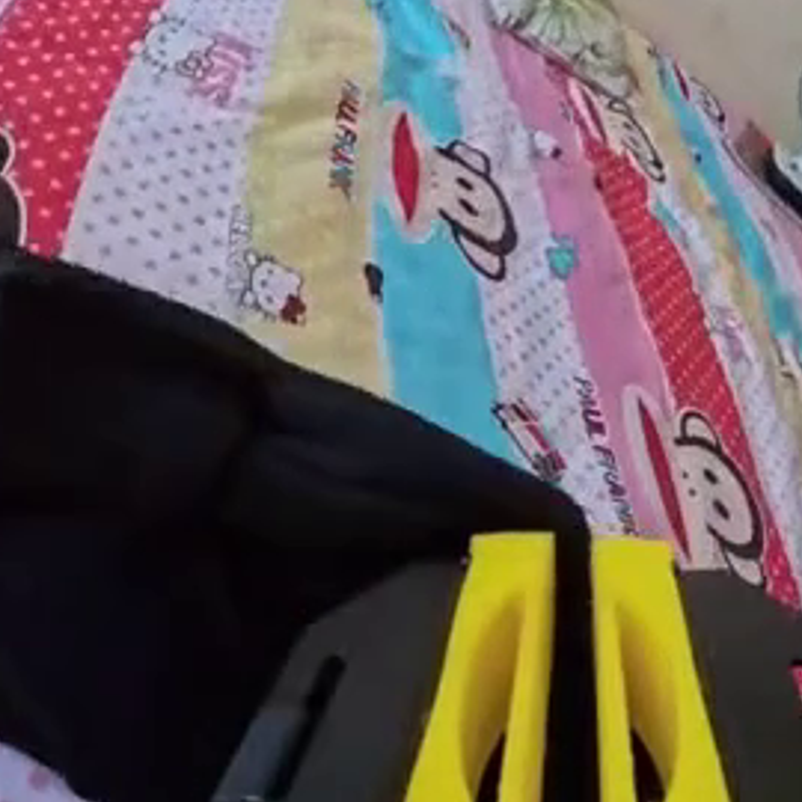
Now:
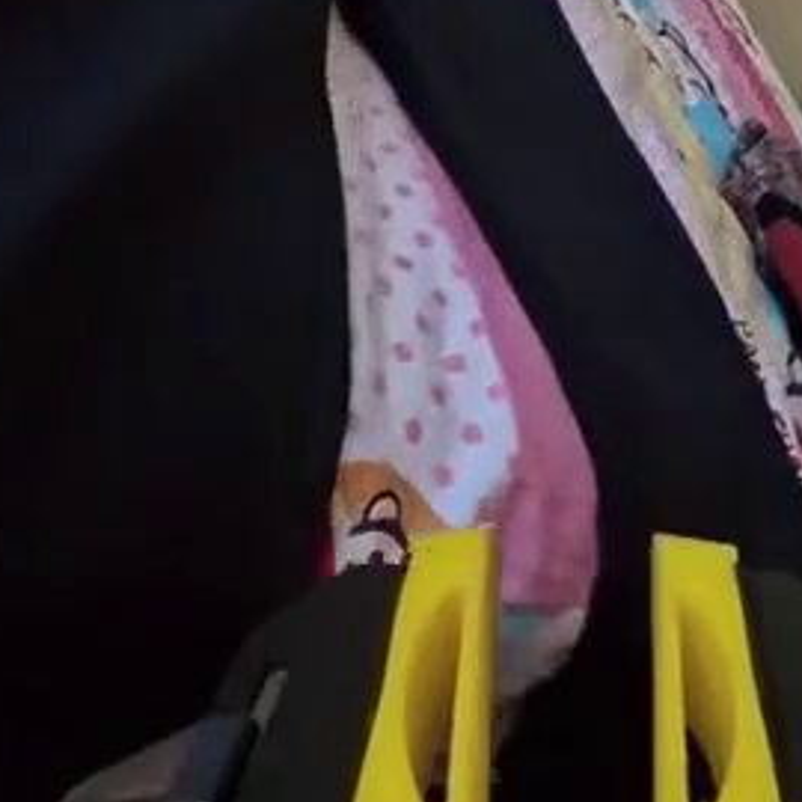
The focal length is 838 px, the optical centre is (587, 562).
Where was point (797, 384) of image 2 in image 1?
out of view
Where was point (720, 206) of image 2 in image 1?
out of view
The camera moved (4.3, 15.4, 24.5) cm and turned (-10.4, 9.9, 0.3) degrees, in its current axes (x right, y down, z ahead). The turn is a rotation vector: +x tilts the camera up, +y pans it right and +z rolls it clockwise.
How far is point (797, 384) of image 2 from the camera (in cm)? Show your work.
Same point in image 1: out of view, so can't triangulate
Depth ~ 66.9 cm
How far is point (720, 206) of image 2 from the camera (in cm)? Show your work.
Same point in image 1: out of view, so can't triangulate
Depth ~ 71.2 cm
